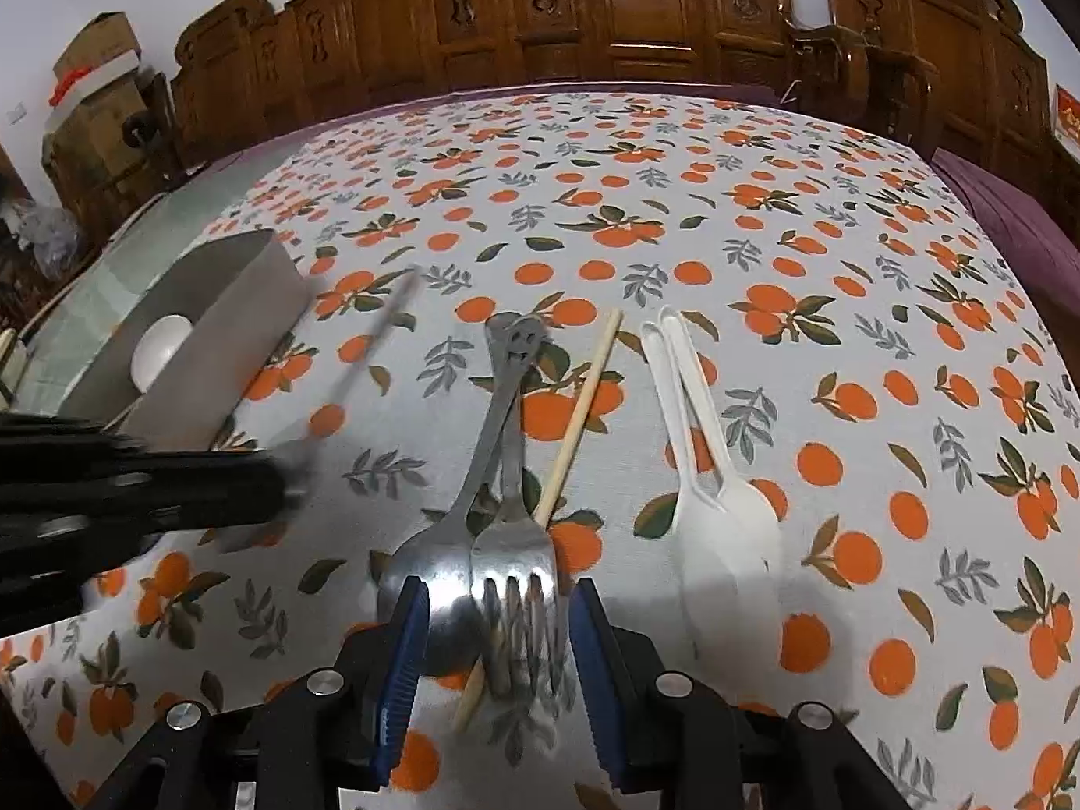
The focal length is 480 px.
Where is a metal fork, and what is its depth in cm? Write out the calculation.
Position in the image: (511, 555)
Edge pixels: (471, 551), (550, 542)
Span in pixels = √((550 − 471)² + (551 − 542)²) = 80 px
Real span ≈ 2.5 cm
Distance = focal length × real span / span in pixels = 480 × 2.5 / 80 = 15.0 cm
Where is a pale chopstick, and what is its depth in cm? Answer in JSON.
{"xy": [472, 692], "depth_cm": 14.3}
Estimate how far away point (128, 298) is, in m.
0.432
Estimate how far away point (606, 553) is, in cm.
15.9
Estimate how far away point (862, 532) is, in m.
0.140
